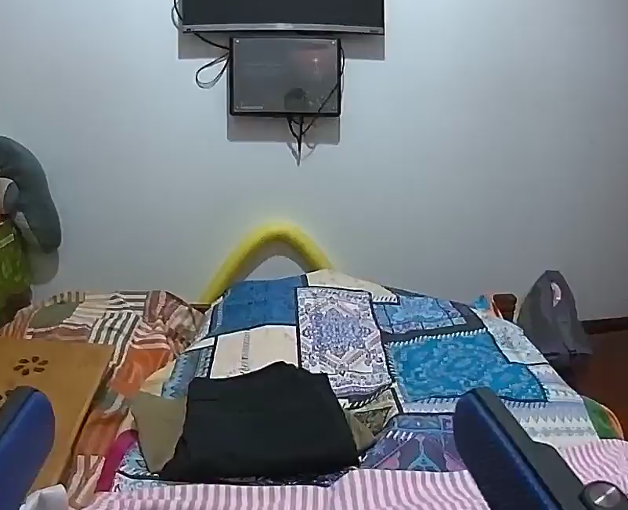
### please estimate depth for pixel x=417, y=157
Approximately 6.0 ft.

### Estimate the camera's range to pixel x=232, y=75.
Close to 5.2 ft.

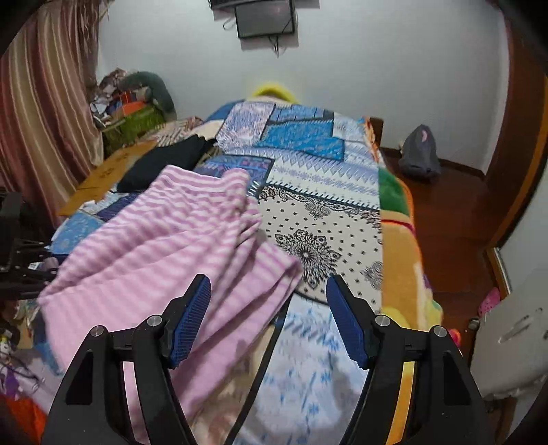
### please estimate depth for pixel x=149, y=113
Approximately 4.6 ft.

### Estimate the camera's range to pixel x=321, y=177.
Close to 1.4 ft.

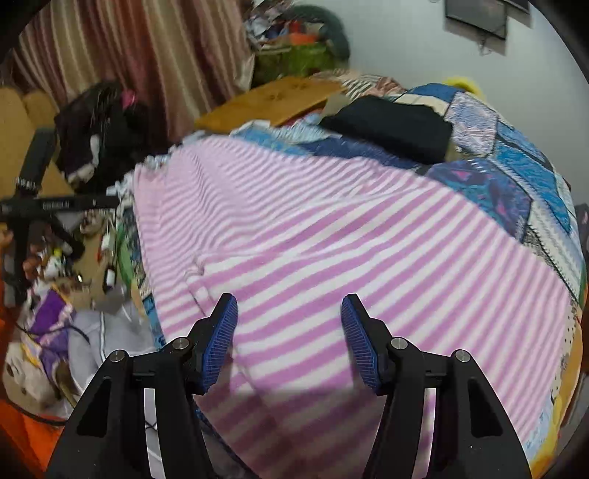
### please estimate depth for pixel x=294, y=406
Approximately 0.3 ft.

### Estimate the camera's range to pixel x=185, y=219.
Close to 0.7 ft.

